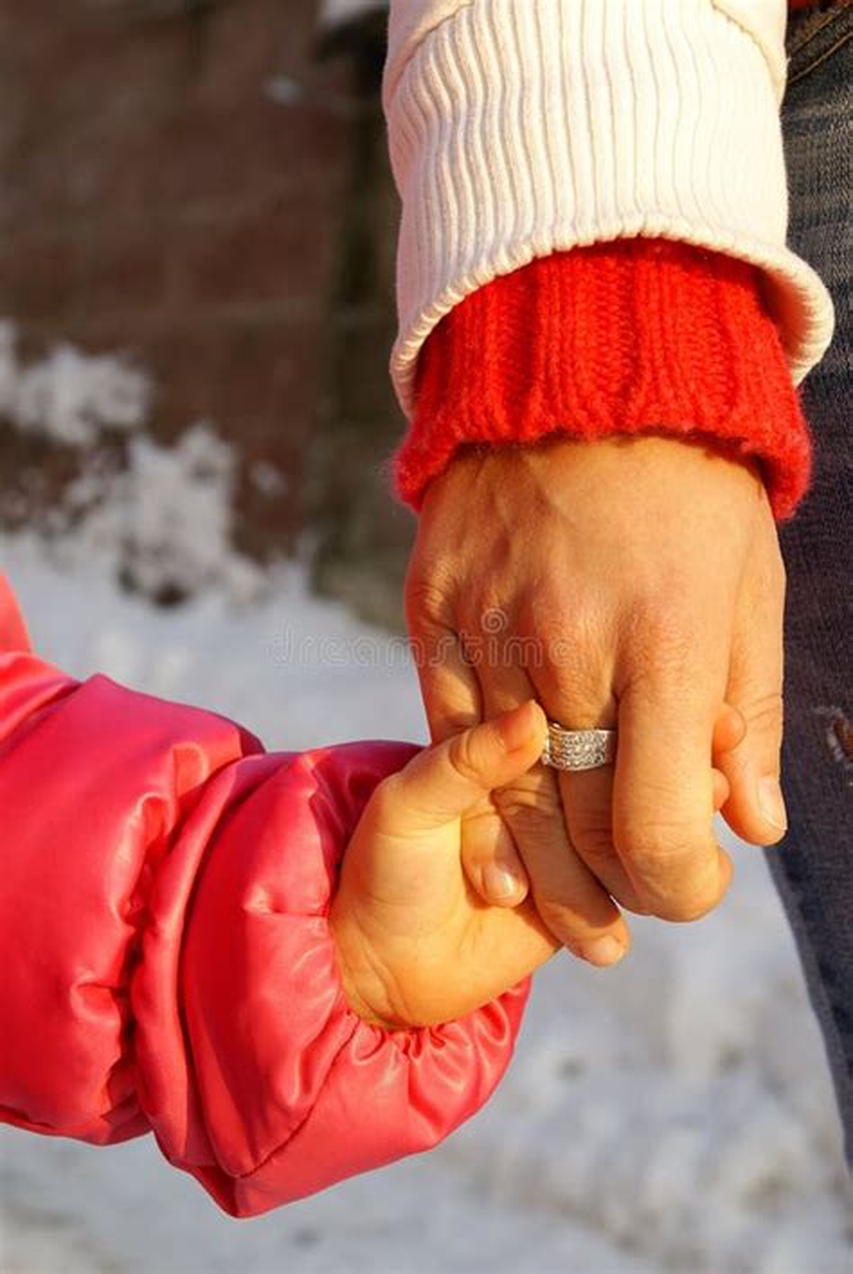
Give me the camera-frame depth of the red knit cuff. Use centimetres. 53cm
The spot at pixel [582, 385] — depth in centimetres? 52cm
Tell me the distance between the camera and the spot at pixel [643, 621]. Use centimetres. 52cm
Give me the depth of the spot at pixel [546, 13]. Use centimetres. 54cm
